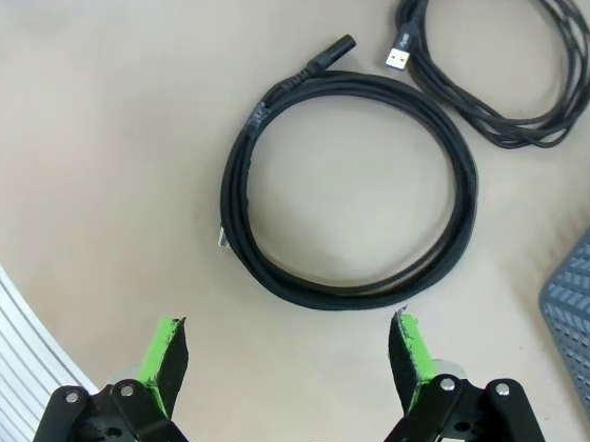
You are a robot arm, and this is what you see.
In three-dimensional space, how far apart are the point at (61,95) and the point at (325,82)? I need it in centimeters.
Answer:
About 19.5 cm.
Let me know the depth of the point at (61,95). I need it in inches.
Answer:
About 9.4 in.
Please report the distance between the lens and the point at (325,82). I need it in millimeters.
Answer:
About 232 mm.
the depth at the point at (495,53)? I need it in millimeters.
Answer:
About 246 mm.
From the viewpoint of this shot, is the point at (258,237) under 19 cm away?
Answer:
Nope.
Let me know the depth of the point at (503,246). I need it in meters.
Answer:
About 0.256 m.
